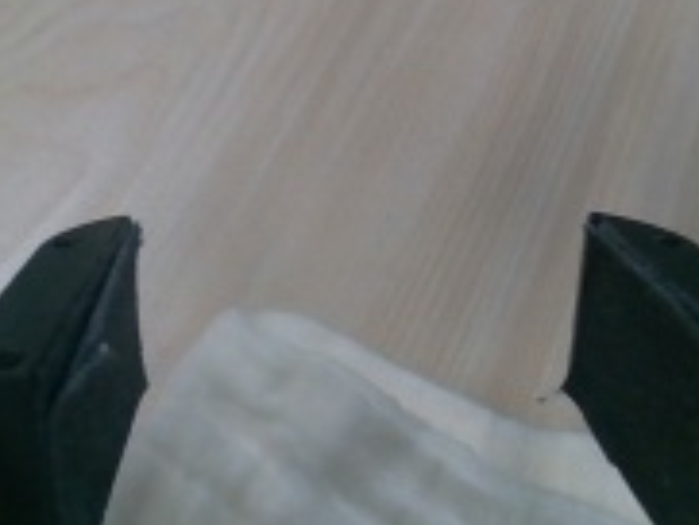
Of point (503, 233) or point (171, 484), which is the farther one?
point (503, 233)

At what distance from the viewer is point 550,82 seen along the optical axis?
0.228 m

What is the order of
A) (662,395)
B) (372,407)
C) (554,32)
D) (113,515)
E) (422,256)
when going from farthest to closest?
(554,32)
(422,256)
(372,407)
(113,515)
(662,395)

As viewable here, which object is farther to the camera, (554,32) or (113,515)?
(554,32)

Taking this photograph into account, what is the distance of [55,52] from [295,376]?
0.089m

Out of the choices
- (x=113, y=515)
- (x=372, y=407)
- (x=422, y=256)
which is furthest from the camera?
(x=422, y=256)

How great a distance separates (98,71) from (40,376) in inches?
5.11

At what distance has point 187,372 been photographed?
0.156 meters

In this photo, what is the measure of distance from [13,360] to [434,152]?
0.479 ft

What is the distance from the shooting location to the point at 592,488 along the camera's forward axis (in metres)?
0.175

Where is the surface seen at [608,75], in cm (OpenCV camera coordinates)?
(7.2, -5.2, 23.8)

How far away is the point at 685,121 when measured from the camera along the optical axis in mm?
239

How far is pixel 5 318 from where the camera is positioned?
0.247 ft

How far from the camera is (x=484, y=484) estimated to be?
16.7 centimetres

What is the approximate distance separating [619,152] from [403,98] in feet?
0.198

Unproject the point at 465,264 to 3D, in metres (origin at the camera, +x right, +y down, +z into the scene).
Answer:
(0.025, 0.000, 0.190)

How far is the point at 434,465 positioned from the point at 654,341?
3.37 inches

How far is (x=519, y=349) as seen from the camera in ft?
0.604

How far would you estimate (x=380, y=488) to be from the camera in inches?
6.26

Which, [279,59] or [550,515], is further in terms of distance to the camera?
[279,59]

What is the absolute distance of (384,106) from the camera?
0.204 meters

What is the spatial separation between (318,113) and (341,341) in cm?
5.7

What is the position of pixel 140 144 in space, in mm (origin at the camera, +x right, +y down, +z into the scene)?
(-45, -25, 176)
